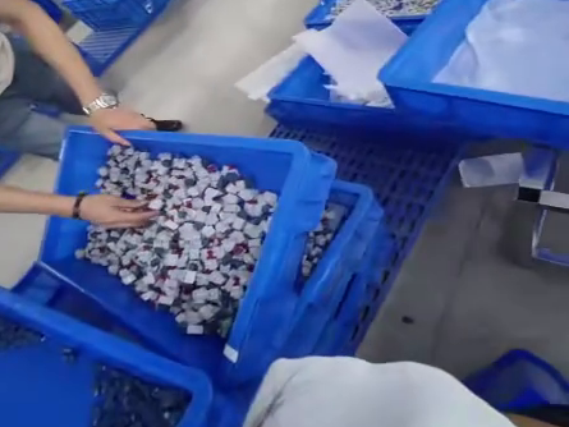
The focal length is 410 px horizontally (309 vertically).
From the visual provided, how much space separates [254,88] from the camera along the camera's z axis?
1.629 metres

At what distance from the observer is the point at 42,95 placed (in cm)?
98.8

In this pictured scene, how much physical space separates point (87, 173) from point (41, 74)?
1.381ft

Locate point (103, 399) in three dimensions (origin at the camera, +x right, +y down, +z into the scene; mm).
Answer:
(-253, 329, 643)

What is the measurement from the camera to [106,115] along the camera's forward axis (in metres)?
0.724

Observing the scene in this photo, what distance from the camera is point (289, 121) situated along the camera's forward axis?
1.297m

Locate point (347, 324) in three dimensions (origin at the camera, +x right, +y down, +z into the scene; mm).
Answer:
(131, 307, 1015)

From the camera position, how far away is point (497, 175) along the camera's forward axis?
1171 millimetres

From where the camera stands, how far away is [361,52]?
43.78 inches

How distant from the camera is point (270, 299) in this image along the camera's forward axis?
597 millimetres

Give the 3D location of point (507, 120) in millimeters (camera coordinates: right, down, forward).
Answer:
(298, -167, 546)

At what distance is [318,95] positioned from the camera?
1.173m

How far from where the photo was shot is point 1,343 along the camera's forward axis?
76.8cm

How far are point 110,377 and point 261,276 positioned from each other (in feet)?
1.002
